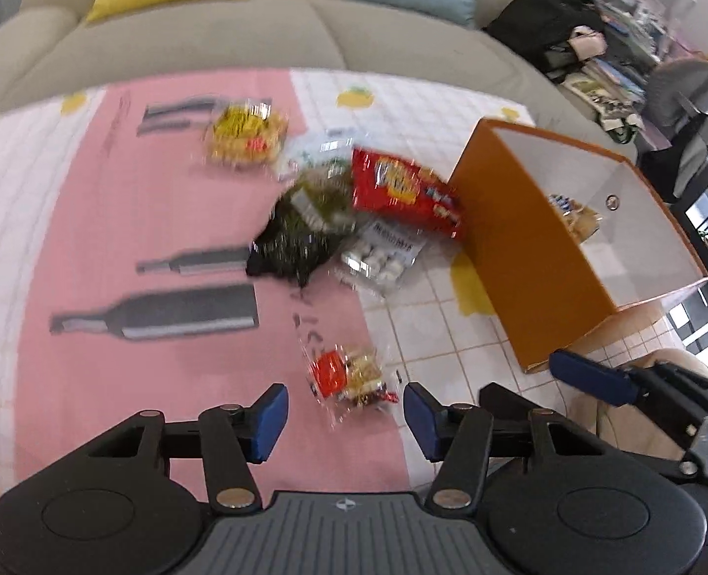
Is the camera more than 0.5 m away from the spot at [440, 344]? no
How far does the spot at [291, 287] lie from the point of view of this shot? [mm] 287 mm
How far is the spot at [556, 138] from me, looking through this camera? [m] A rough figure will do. 0.34 m
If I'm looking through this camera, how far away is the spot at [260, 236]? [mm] 285 mm
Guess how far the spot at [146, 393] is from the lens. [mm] 214 mm
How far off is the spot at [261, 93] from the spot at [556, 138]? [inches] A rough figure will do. 15 in
